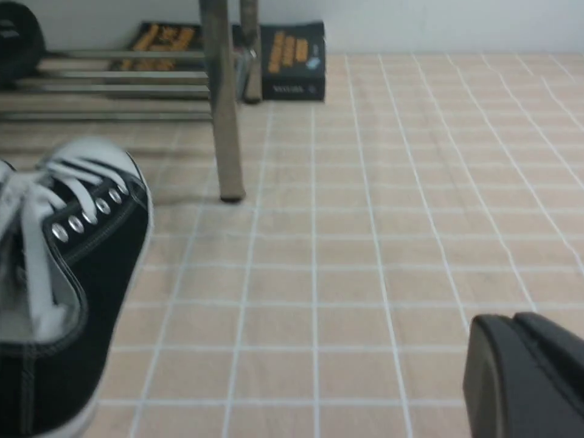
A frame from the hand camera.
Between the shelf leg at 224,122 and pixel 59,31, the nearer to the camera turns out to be the shelf leg at 224,122.
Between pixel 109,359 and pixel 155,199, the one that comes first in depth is pixel 109,359.
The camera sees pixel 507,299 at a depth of 38.0 cm.
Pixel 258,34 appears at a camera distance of 63.3 cm.
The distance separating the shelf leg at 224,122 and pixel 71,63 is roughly 35.0 cm.
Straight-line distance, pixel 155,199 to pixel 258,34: 25.5 cm.
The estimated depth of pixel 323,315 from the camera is 36.9 cm.
